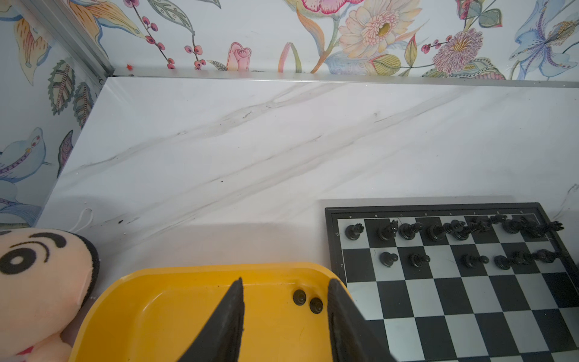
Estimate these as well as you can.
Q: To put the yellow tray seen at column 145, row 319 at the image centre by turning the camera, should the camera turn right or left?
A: left
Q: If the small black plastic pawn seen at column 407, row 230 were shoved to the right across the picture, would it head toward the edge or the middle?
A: the edge
